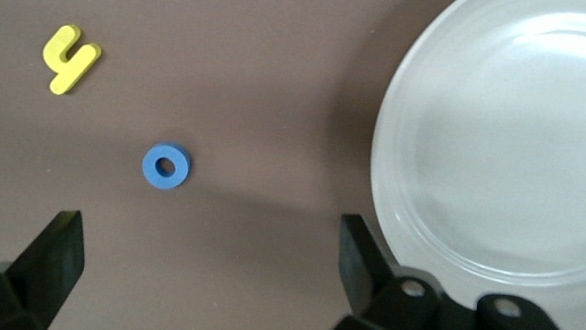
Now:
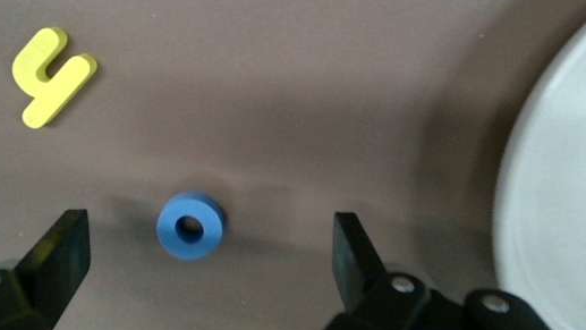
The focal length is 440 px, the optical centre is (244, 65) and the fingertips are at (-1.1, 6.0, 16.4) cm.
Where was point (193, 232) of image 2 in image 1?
[167, 169]
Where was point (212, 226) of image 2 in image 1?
[181, 166]
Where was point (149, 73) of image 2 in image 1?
[137, 57]
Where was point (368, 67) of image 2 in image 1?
[291, 57]
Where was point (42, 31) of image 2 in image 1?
[63, 27]
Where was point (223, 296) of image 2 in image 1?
[190, 217]
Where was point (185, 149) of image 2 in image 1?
[163, 110]
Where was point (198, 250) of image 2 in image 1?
[171, 182]
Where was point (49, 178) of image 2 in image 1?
[68, 130]
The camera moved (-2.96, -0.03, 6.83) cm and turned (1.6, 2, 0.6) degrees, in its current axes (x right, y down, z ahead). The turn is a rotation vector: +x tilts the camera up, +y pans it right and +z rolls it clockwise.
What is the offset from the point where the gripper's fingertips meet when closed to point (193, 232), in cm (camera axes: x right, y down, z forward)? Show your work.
In image 1: (167, 169)
Lens distortion: small
With the camera's turn undone = (167, 169) rotated by (-1.6, -2, -0.6) degrees = (152, 184)
Parallax in y = 184 − 232 = -48 px
Pixels from centre = 184 − 65 = 119 px
Depth = (focal length × move down − pixels from centre × move ahead) / parallax = (440 × (-0.03) − 119 × 6.83) / (-48) = (-13.2 − 812.77) / (-48) = -825.97 / (-48) = 17.2 cm
Right of the camera = (x − centre x) × depth / focal length = (193 − 244) × 17.2 / 440 = -2.0 cm
Down from the camera = (y − centre y) × depth / focal length = (232 − 65) × 17.2 / 440 = 6.5 cm
From the fingertips = (right, down, depth) − fingertips = (-2.0, 6.5, 17.2) − (-1.1, 6.0, 16.4) = (-0.9, 0.5, 0.8) cm
Between the fingers? maybe
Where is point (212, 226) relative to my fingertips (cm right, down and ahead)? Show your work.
In image 1: (181, 166)
Lens distortion: small
With the camera's turn undone = (181, 166) rotated by (-1.6, -2, -0.6) degrees = (166, 180)
Parallax in x = 166 − 212 = -46 px
Pixels from centre = 166 − 244 = -78 px
Depth = (focal length × move right − pixels from centre × move ahead) / parallax = (440 × (-2.96) − (-78) × 6.83) / (-46) = (-1302.4 − (-532.74)) / (-46) = -769.66 / (-46) = 16.7 cm
Right of the camera = (x − centre x) × depth / focal length = (212 − 244) × 16.7 / 440 = -1.2 cm
Down from the camera = (y − centre y) × depth / focal length = (226 − 65) × 16.7 / 440 = 6.1 cm
From the fingertips = (right, down, depth) − fingertips = (-1.2, 6.1, 16.7) − (-1.1, 6.0, 16.4) = (-0.1, 0.1, 0.3) cm
Between the fingers? yes
